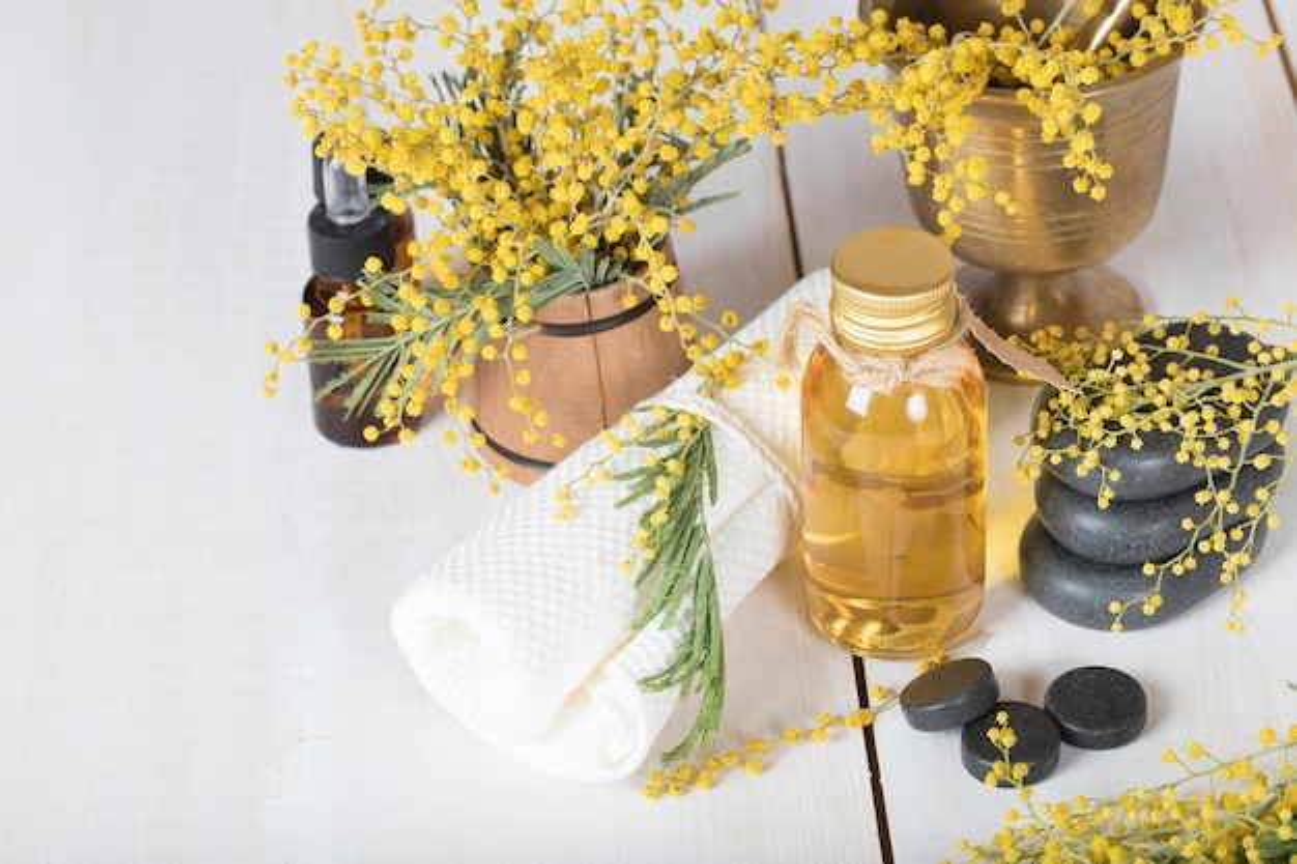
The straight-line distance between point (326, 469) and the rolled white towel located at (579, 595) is 14.4 centimeters.
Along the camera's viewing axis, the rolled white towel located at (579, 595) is 91.5 centimeters out.
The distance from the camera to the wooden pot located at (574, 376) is 98.1 centimeters.
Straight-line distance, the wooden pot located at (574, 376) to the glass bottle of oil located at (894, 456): 10.8 centimeters.
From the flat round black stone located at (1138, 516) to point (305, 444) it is 26.6 centimeters.
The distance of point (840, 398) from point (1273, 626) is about 14.7 centimeters.
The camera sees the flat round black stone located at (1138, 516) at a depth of 94.0 centimeters.
